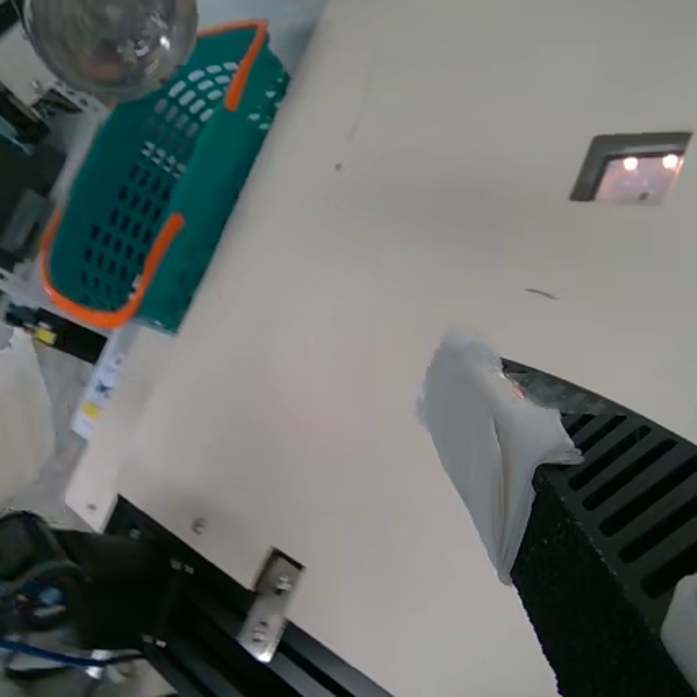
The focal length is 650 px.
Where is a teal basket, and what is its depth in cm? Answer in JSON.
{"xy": [170, 157], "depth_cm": 89.1}
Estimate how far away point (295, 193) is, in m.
0.636
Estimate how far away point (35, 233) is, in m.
1.188
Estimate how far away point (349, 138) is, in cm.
60.9
